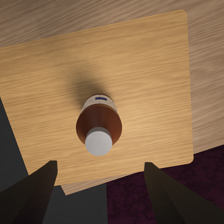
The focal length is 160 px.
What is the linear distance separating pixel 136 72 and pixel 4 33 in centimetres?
24.8

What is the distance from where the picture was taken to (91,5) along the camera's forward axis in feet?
0.904

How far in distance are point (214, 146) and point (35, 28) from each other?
429 mm

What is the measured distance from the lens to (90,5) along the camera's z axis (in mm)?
276

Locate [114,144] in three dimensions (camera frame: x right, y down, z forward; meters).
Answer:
(0.005, 0.070, 0.348)

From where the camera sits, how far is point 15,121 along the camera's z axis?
1.047 feet

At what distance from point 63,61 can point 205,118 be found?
1.001 feet

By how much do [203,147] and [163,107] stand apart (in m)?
0.133

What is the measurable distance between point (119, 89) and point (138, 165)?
176 millimetres

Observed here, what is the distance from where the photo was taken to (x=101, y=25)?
11.22 inches

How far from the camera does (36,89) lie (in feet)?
1.001

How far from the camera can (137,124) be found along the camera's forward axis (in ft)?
1.110

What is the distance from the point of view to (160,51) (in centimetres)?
30.3

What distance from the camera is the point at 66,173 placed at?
359 mm

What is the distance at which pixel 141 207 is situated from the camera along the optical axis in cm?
68.3

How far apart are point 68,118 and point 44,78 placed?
0.298 feet

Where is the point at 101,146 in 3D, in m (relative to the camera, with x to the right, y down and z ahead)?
(-0.012, 0.039, 0.180)

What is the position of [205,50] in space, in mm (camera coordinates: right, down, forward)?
(171, -112, 310)
